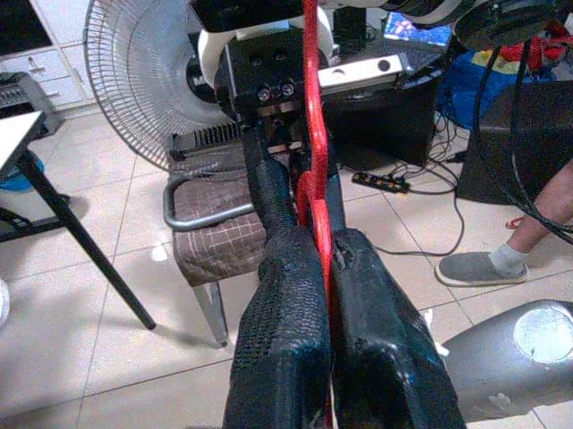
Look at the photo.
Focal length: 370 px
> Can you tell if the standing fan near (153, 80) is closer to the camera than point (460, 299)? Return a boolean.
true
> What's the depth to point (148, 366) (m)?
1.012 meters
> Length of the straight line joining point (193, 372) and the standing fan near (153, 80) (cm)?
74.9 centimeters
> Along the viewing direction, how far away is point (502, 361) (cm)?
30.1 centimeters
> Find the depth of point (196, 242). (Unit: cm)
80.6 centimeters
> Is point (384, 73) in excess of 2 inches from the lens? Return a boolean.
true
